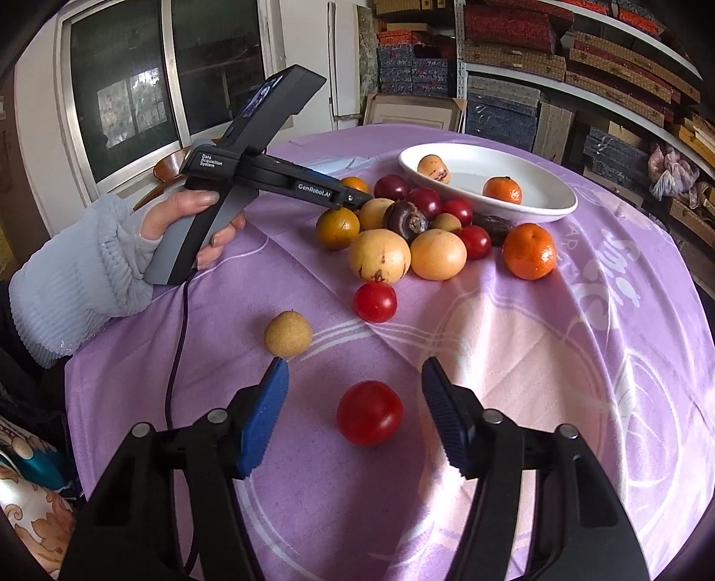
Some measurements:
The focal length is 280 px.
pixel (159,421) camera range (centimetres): 12.9
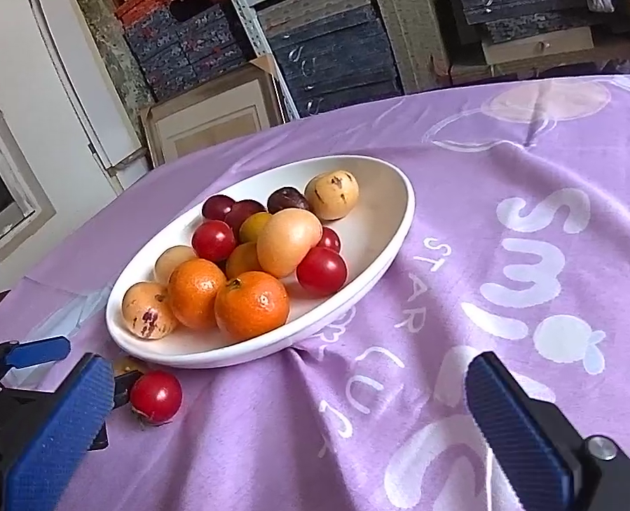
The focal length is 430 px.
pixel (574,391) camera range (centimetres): 16.5
